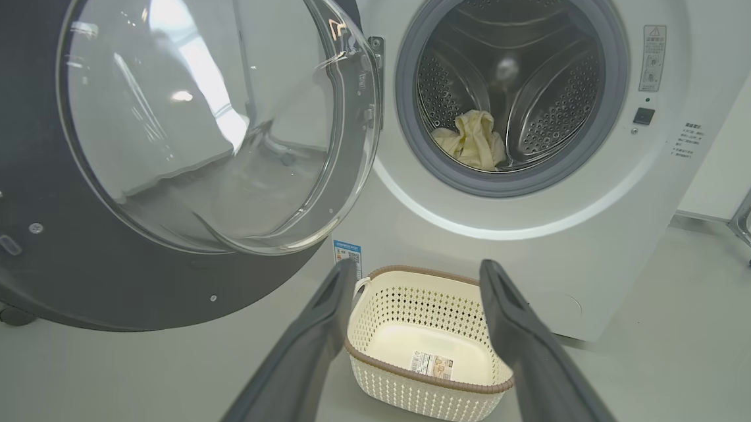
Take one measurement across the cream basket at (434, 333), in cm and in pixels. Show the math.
True size ≈ 23.9 cm
Edge pixels: (418, 413), (447, 274)
Size in the image = sqrt((447 - 418)^2 + (413 - 274)^2) = 142 px
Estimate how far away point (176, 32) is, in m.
0.231
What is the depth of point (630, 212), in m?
0.484
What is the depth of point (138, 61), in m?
0.218
